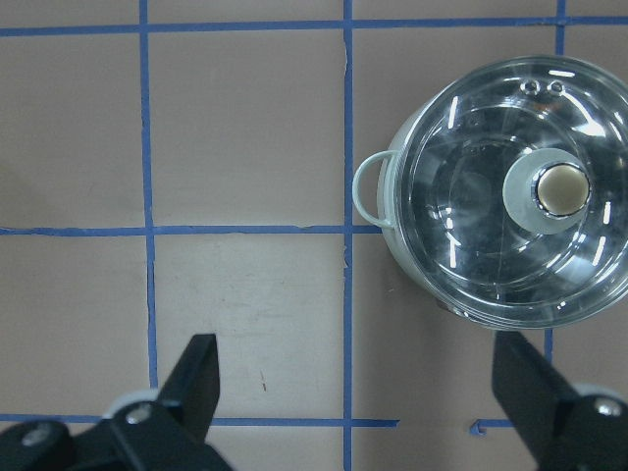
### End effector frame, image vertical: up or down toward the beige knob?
up

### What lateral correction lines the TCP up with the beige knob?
16.1 centimetres right

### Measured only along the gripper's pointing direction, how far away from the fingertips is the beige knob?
approximately 19.1 centimetres

